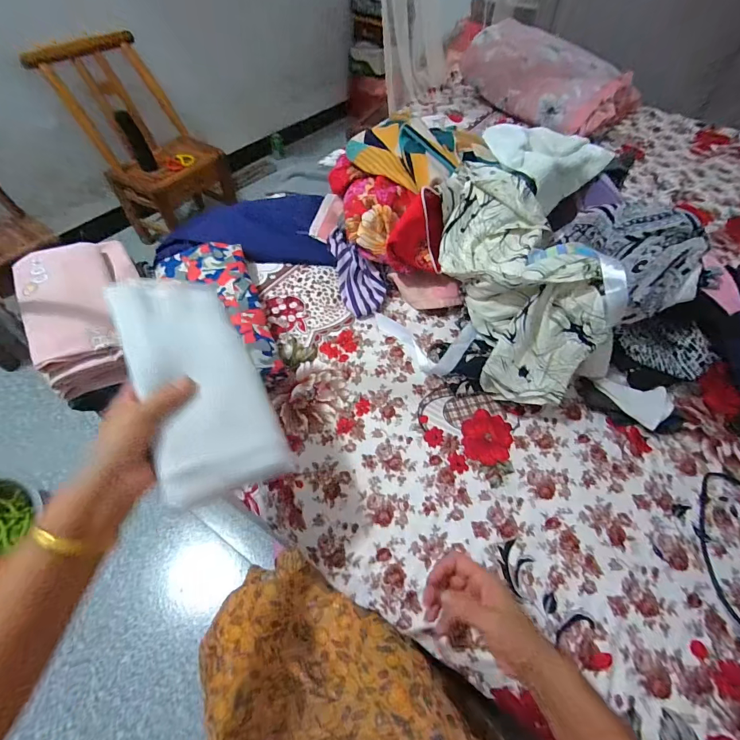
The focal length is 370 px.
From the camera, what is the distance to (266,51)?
199.1cm

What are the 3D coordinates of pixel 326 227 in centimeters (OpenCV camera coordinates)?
(-9.3, -30.3, 78.5)

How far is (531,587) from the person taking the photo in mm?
439

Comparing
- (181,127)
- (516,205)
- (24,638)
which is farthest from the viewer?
(181,127)

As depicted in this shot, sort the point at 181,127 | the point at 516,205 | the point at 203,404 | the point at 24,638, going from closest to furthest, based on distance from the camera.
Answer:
the point at 24,638
the point at 203,404
the point at 516,205
the point at 181,127

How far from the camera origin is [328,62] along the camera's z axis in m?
2.053

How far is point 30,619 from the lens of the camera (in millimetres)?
246

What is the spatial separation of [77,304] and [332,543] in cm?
50.3

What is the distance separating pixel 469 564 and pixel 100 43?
1760mm

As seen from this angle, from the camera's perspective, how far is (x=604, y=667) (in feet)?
1.290

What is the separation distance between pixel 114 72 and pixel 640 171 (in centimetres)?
167.0

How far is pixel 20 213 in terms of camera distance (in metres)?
1.140

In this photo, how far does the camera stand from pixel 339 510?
478mm

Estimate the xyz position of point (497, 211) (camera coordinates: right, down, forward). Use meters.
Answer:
(0.211, -0.264, 0.614)

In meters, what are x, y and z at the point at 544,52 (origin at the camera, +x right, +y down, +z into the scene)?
(0.503, -0.913, 1.062)

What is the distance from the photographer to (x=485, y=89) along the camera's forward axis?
1179 mm

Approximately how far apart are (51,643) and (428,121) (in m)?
1.327

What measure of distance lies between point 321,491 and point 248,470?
0.542 feet

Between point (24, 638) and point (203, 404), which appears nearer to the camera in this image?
point (24, 638)

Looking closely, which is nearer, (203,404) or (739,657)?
(203,404)

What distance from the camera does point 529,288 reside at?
0.528 m

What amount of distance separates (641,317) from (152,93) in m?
1.673

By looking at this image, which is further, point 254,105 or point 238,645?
point 254,105
